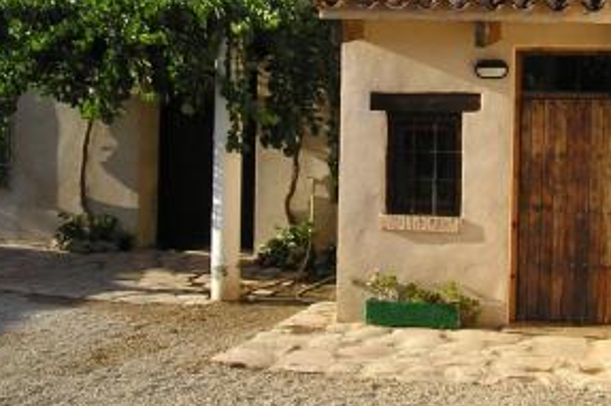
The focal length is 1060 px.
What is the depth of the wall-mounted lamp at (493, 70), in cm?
921.9
